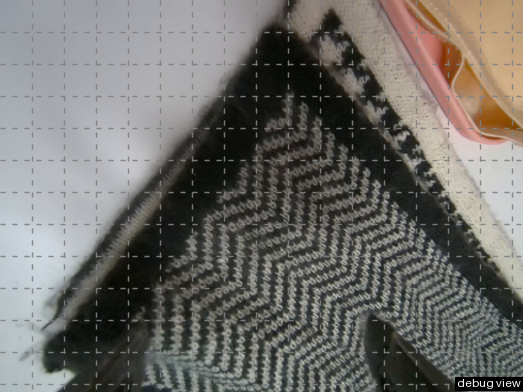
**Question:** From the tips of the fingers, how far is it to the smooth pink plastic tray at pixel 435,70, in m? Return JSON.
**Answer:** {"answer_m": 0.151}

